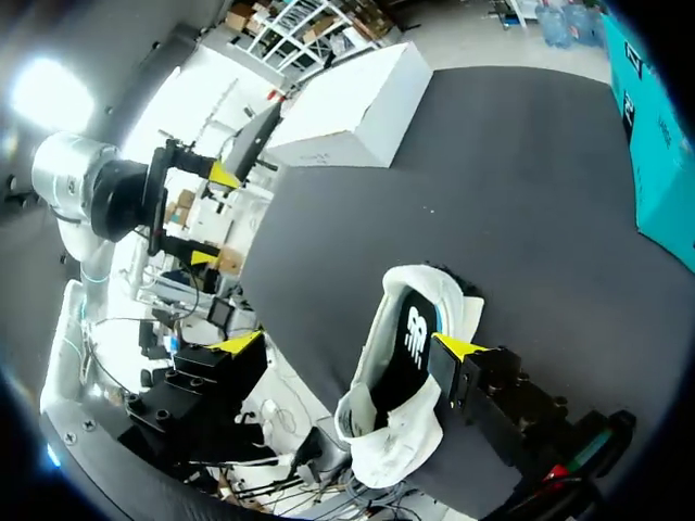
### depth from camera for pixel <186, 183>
~3.146 m

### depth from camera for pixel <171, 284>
~1.533 m

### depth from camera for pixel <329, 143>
~0.378 m

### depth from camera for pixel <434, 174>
~0.309 m

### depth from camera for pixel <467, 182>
~0.270 m

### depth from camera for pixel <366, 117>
~0.308 m

